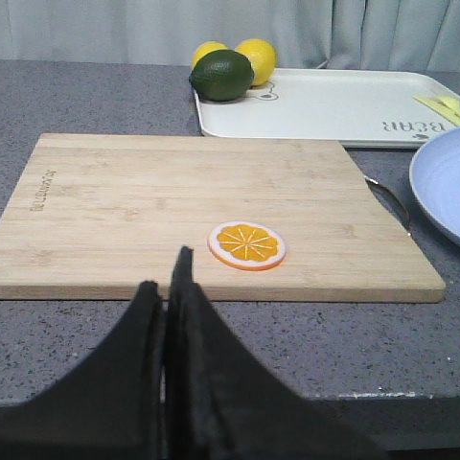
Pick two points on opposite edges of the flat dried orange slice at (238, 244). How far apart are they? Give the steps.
Physical span ≈ 5.9 cm
Endpoints: (207, 240), (286, 251)
Span in pixels = √((286 − 207)² + (251 − 240)²) = 80 px
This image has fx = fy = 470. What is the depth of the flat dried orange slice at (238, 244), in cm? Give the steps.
Depth = focal length × physical span / span in pixels = 470 × 5.9 / 80 = 34.7 cm
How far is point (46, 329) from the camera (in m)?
0.303
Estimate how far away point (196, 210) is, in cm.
39.6
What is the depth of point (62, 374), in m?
0.275
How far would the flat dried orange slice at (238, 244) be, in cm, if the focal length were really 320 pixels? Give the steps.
Depth = focal length × physical span / span in pixels = 320 × 5.9 / 80 = 23.6 cm
